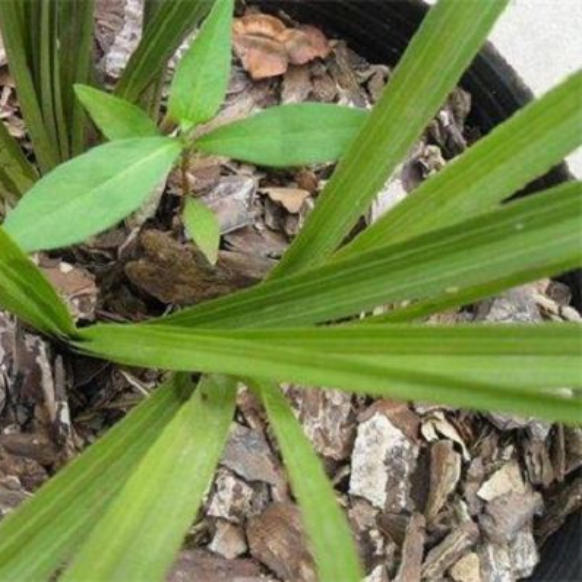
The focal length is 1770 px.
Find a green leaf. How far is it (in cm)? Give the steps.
Pixel: (91, 192)
Endpoints: (12, 236), (179, 142)
Apparent size = sqrt((179 - 12)^2 + (236 - 142)^2) = 192 px
True size: about 5.4 cm
Depth = focal length * true size / apparent size = 1770 * 5.4 / 192 = 49.8 cm
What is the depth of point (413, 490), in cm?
60.6
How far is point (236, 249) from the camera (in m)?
0.61
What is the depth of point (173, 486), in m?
0.46
